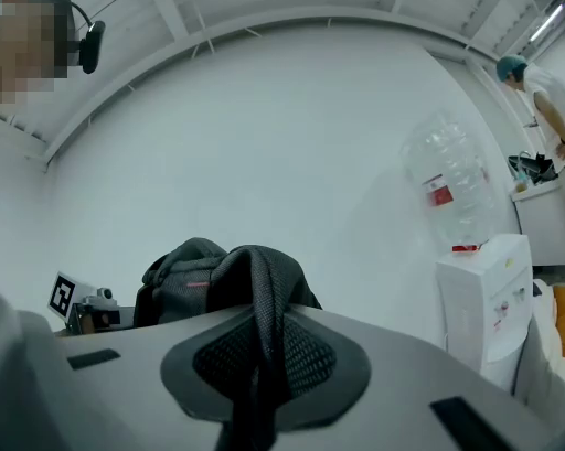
closer one? the surface at (155, 157) / the surface at (401, 292)
The surface at (401, 292) is in front.
Judging from the image, how far is the surface at (401, 292) from the surface at (337, 83)?
Roughly 115.9 centimetres in a straight line.
Is the surface at (362, 124) less than 130 centimetres away from where the picture was taken?
yes
Need depth of the surface at (337, 83) from the camera.
About 78.3 centimetres from the camera.
I need to know if the surface at (402, 287) is closer than 30 centimetres to the camera.
no
